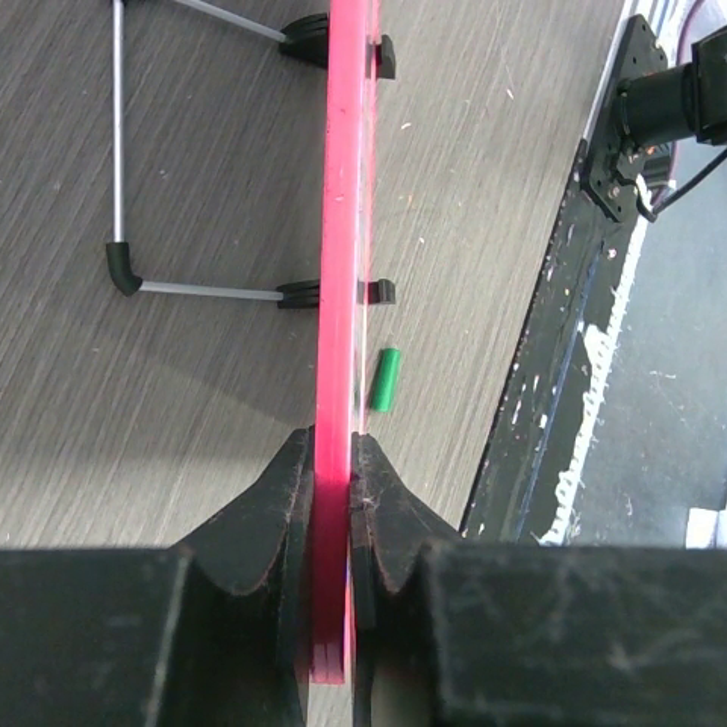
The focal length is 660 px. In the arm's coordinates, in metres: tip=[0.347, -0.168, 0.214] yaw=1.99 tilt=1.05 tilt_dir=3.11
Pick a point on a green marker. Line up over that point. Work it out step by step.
Green marker: at (390, 356)
Where the gripper would land: (76, 414)
Error right in the image ≈ 0.196 m
Error up in the image ≈ 0.033 m
Image right, in the arm's axes = (cos(yaw), sin(yaw)) = (cos(1.99), sin(1.99)) = (-0.407, 0.913)
Image up, in the arm's axes = (-sin(yaw), cos(yaw)) = (-0.913, -0.407)
Move = error right * image right + error up * image up = 0.196 * (-0.407, 0.913) + 0.033 * (-0.913, -0.407) = (-0.110, 0.166) m
Target = tip + move = (0.347, -0.168) + (-0.110, 0.166) = (0.237, -0.002) m
Length of the move = sqrt((-0.110)^2 + 0.166^2) = 0.199 m
Lined up before the move (within 0.02 m)? 0.199 >= 0.02, so no
